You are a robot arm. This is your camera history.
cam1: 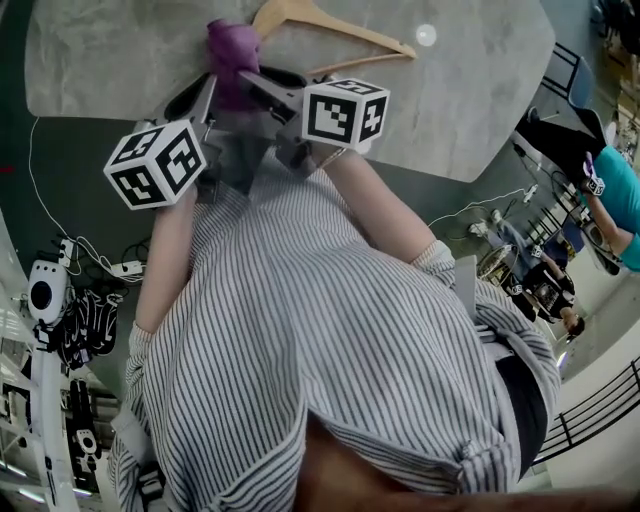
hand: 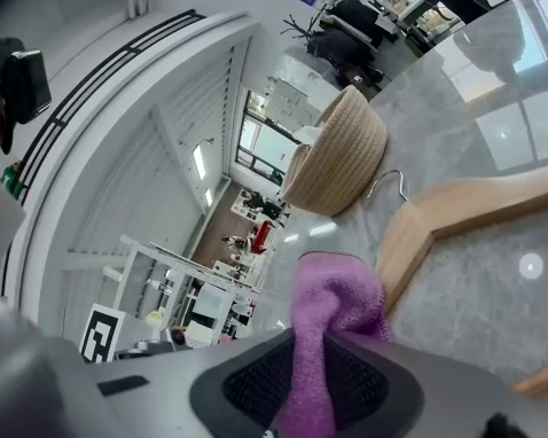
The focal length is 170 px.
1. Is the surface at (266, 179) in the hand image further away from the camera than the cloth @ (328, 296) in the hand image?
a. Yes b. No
a.
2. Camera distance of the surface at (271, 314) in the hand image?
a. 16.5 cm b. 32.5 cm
b.
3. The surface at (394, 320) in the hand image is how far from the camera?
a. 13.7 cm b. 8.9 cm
b.
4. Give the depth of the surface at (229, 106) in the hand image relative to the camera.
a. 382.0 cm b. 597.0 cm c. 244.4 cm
a.
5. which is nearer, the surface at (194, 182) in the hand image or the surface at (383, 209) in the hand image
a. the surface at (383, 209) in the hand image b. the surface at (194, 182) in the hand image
a.
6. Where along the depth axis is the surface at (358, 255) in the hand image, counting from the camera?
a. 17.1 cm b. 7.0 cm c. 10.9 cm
a.
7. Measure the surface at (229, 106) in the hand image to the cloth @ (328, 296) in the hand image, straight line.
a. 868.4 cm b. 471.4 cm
b.
